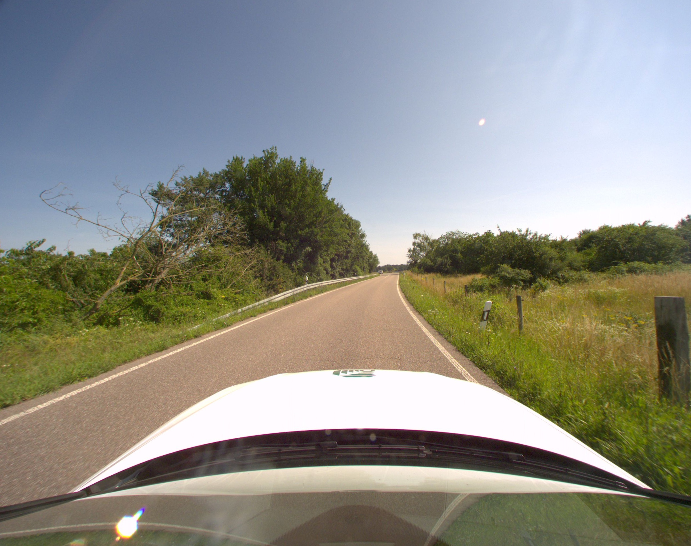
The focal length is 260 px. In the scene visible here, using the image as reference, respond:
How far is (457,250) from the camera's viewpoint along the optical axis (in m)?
68.0

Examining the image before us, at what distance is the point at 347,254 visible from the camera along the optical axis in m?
37.3

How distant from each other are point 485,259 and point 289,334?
77.5 ft

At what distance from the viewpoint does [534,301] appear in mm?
15856

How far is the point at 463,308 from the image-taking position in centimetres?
1080

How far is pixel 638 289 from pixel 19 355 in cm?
2275

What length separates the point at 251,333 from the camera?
657 cm

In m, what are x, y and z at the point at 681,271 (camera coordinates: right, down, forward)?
(25.01, 0.03, 19.52)

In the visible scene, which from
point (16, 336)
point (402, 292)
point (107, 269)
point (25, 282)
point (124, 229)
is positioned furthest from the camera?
point (402, 292)

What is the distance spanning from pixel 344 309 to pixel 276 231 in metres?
12.3

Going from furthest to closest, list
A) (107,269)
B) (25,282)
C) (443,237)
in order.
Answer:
1. (443,237)
2. (107,269)
3. (25,282)

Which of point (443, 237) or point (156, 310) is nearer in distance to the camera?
point (156, 310)

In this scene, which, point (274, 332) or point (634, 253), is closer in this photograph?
point (274, 332)

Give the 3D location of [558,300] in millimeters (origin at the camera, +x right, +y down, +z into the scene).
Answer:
(10514, 1447, 13036)

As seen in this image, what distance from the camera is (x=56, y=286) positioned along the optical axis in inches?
368

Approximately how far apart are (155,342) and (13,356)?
1957 millimetres

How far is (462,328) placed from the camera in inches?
239

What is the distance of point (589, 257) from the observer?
39570mm

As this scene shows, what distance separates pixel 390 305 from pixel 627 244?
36.6 metres

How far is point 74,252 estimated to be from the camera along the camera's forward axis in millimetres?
9469

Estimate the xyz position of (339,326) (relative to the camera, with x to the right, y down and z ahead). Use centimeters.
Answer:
(-30, 152, 722)

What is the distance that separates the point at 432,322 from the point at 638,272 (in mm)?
25453

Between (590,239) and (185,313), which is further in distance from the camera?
(590,239)
